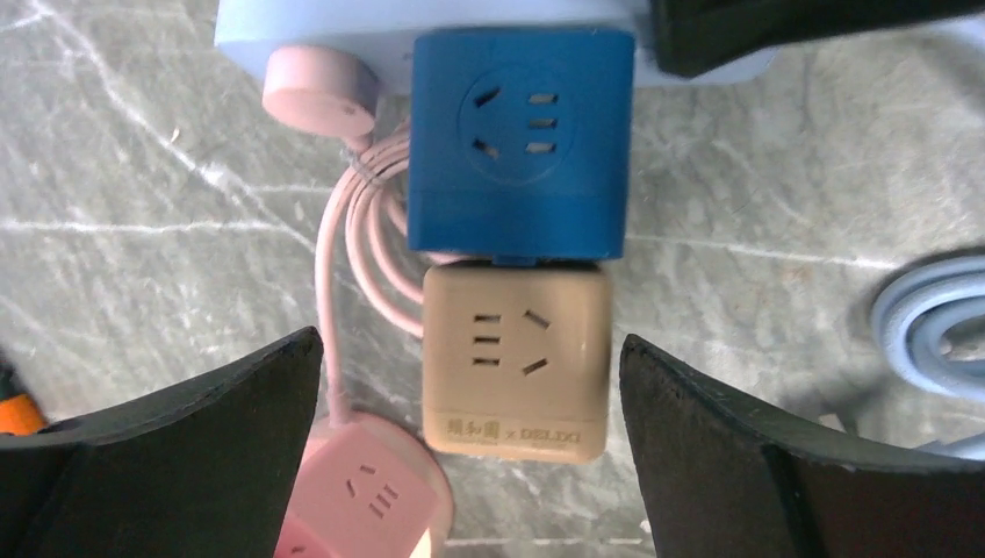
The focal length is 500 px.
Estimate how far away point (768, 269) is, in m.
0.192
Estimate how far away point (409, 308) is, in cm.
24.9
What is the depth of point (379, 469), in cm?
25.2
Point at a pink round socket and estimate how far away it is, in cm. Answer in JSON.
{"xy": [320, 84], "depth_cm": 15.9}
